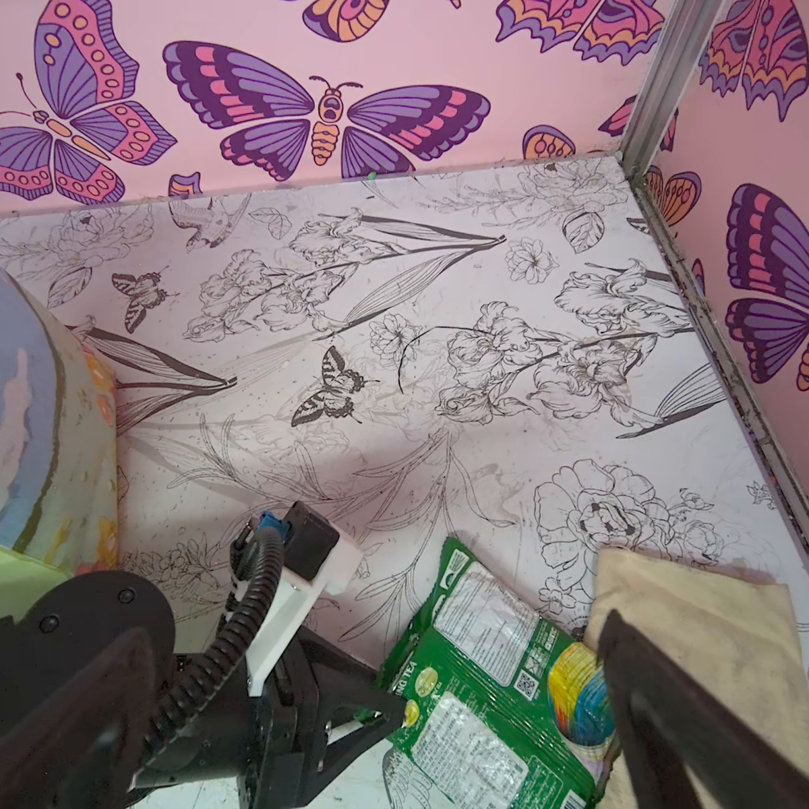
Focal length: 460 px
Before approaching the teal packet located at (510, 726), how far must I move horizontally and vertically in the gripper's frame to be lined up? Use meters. The gripper should go 0.08 meters right and 0.20 meters down.
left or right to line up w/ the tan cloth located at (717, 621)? For the tan cloth located at (717, 621), it's right.
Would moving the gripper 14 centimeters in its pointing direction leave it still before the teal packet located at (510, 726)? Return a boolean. False
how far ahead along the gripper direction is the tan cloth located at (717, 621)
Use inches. That'd be 6 inches.
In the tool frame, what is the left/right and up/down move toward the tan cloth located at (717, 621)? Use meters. To center the tan cloth located at (717, 621) on the tool axis, the gripper moves 0.24 meters right and 0.18 meters down.
